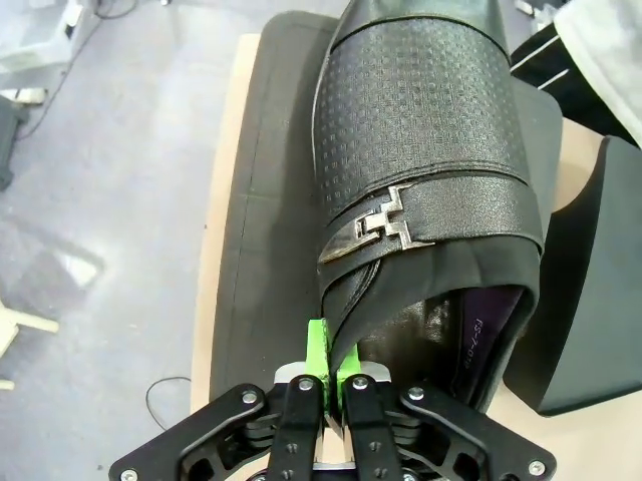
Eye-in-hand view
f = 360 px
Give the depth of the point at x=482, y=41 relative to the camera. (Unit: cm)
11.7cm
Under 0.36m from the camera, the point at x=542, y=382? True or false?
True
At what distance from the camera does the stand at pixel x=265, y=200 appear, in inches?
7.8in
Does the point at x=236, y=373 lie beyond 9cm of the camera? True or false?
True
